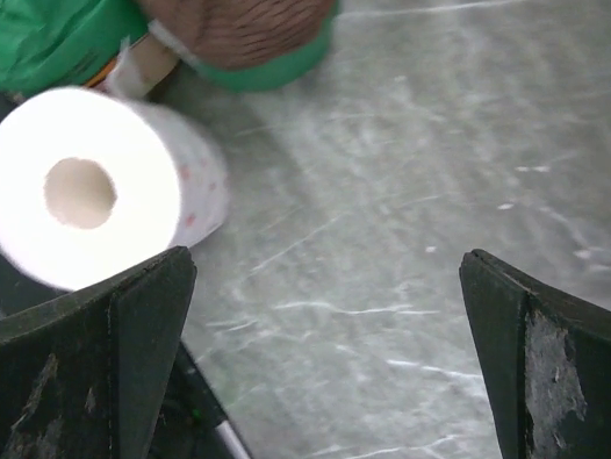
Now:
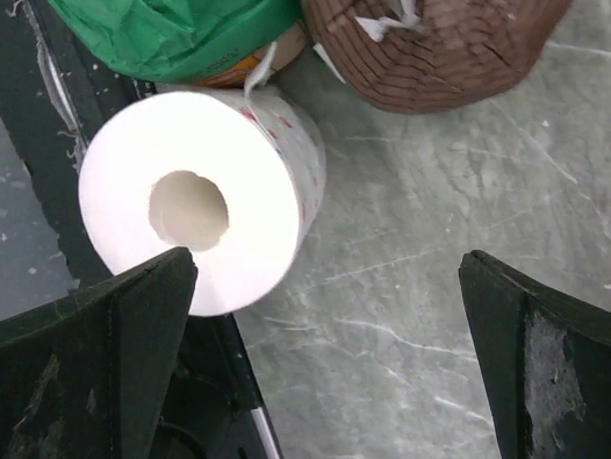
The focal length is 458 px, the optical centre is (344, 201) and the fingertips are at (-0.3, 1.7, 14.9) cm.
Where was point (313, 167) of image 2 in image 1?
[200, 153]
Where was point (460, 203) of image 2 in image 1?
[351, 166]
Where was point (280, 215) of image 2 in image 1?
[160, 183]
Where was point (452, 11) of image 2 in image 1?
out of view
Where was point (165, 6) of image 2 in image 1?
[13, 11]
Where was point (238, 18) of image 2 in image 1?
[84, 17]
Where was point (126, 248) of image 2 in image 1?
[27, 239]
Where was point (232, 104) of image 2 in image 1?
[104, 94]
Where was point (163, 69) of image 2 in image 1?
[29, 71]
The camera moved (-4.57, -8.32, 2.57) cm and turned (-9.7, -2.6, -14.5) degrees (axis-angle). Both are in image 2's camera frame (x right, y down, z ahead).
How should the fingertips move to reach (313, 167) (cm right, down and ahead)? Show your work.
In image 1: (200, 153)
Lens distortion: small
Without the rotation = (200, 153) rotated by (9.7, 2.6, 14.5) degrees = (244, 41)
Disparity in y = 41 − 167 = -126 px
Pixels from centre = 41 − 201 = -160 px
Depth = (focal length × move down − pixels from centre × move ahead) ÷ disparity = (458 × (-8.32) − (-160) × 2.57) ÷ (-126) = (-3810.56 − (-411.2)) ÷ (-126) = -3399.36 ÷ (-126) = 27.0 cm
Right of the camera = (x − centre x) × depth ÷ focal length = (313 − 344) × 27.0 ÷ 458 = -1.8 cm
Down from the camera = (y − centre y) × depth ÷ focal length = (167 − 201) × 27.0 ÷ 458 = -2.0 cm
Offset = (right, down, depth) − fingertips = (-1.8, -2.0, 27.0) − (-0.3, 1.7, 14.9) = (-1.5, -3.7, 12.1) cm
If I closed now, would that point be between the fingertips? no
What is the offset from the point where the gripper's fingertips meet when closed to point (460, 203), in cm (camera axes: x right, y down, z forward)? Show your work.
In image 1: (351, 166)
Lens distortion: small
Without the rotation = (351, 166) rotated by (9.7, 2.6, 14.5) degrees = (391, 93)
Disparity in y = 93 − 203 = -110 px
Pixels from centre = 93 − 201 = -108 px
Depth = (focal length × move down − pixels from centre × move ahead) ÷ disparity = (458 × (-8.32) − (-108) × 2.57) ÷ (-110) = (-3810.56 − (-277.56)) ÷ (-110) = -3533 ÷ (-110) = 32.1 cm
Right of the camera = (x − centre x) × depth ÷ focal length = (460 − 344) × 32.1 ÷ 458 = 8.1 cm
Down from the camera = (y − centre y) × depth ÷ focal length = (203 − 201) × 32.1 ÷ 458 = 0.1 cm
Offset = (right, down, depth) − fingertips = (8.1, 0.1, 32.1) − (-0.3, 1.7, 14.9) = (8.4, -1.6, 17.2) cm
If I closed now, would that point be between the fingertips? no
